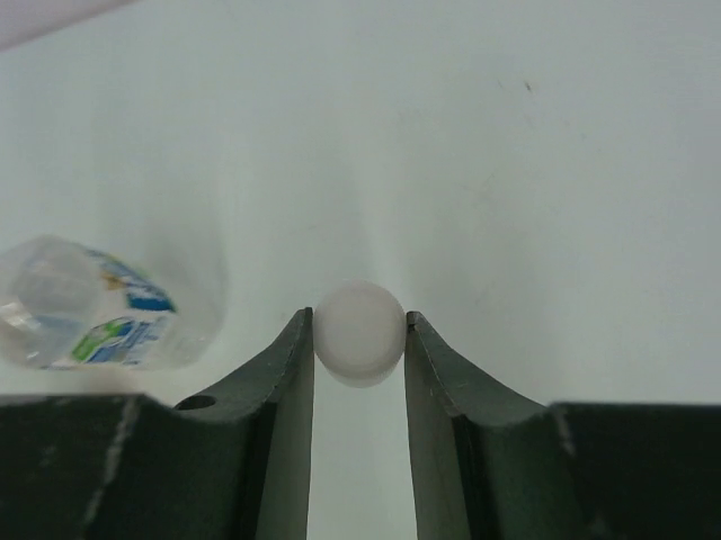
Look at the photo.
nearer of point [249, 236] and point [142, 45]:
Point [249, 236].
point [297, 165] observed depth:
38.0 centimeters.
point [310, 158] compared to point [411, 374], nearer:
Point [411, 374].
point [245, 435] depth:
6.0 centimeters.
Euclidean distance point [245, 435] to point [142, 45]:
51.0 centimeters.
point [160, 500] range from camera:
4.4 centimeters.
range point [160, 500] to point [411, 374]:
9.6 centimeters.
